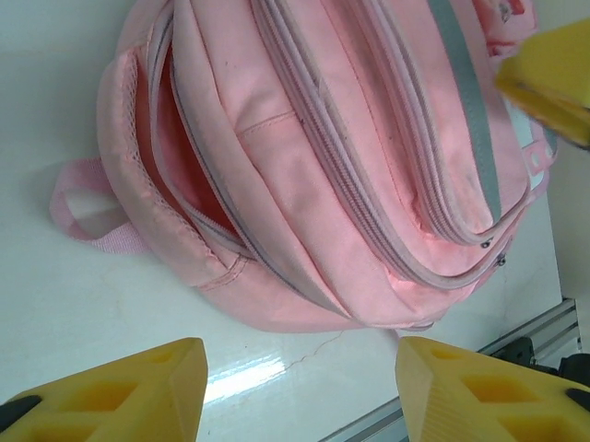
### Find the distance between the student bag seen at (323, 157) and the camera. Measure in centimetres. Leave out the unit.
17.6

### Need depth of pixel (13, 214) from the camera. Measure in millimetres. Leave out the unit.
198

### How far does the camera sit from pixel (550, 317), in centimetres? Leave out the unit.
59.3

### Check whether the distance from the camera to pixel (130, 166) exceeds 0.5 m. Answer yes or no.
No

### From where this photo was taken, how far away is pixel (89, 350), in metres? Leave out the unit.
0.213

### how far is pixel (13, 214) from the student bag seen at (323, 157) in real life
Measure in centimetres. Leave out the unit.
17.3

